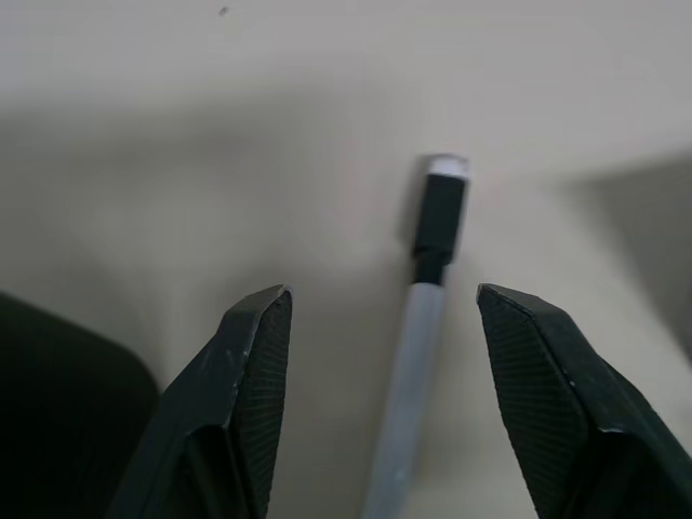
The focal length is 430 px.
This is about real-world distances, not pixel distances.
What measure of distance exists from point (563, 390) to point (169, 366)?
104 millimetres

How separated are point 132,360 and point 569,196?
14.2 centimetres

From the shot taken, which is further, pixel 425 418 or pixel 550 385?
pixel 425 418

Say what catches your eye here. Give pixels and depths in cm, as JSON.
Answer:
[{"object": "white marker", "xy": [416, 367], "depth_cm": 11.2}]

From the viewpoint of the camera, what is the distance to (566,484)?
6.5 cm

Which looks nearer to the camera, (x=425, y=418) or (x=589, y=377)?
(x=589, y=377)

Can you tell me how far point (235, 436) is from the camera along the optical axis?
6.1 cm

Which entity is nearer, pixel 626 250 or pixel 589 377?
pixel 589 377

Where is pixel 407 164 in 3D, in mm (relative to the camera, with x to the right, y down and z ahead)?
(20, -32, 141)

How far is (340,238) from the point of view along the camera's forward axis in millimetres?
134

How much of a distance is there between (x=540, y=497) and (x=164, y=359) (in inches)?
4.02

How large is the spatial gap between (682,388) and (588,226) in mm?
50

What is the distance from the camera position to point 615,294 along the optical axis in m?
0.12

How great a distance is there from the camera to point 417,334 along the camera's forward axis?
116mm

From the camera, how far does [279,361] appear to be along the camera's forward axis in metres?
0.09

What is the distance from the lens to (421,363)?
11.2 centimetres

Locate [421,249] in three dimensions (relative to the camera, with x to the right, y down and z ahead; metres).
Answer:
(0.022, -0.003, 0.124)

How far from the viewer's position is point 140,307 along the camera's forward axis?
5.20 inches
